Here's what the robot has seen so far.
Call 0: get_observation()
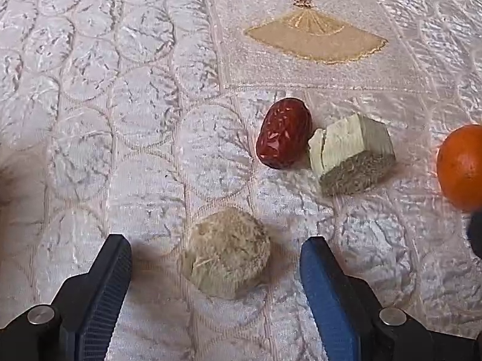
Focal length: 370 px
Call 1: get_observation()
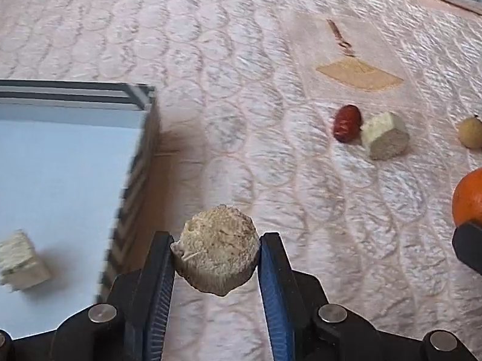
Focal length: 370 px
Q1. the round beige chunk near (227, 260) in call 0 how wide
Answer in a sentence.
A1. The round beige chunk near (227, 260) in call 0 measures 2.7 cm across.

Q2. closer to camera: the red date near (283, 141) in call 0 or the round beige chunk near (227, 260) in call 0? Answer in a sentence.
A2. Comparing the red date near (283, 141) in call 0 and the round beige chunk near (227, 260) in call 0, the smaller distance from the camera belongs to the round beige chunk.

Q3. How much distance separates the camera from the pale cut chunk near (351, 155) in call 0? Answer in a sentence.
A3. From the lens, the pale cut chunk near (351, 155) in call 0 is about 11.6 cm away.

